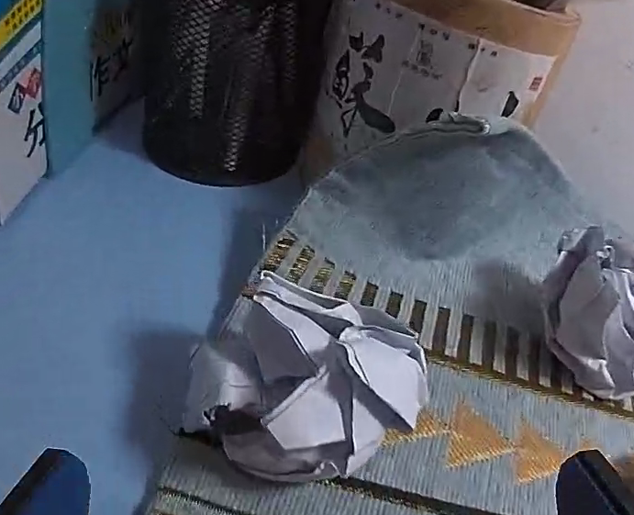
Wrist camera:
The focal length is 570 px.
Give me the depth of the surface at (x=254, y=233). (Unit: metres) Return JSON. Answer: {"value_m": 0.23}
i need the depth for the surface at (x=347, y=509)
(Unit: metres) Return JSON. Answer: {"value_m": 0.15}
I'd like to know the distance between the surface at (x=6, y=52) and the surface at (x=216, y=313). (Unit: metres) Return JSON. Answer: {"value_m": 0.12}
